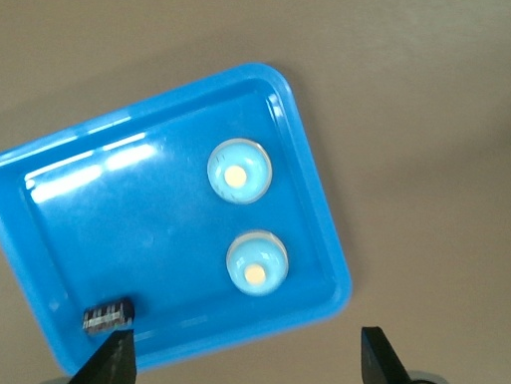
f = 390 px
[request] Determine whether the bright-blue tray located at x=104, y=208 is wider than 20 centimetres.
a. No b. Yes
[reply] b
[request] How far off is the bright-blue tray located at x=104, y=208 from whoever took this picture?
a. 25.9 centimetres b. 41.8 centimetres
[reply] b
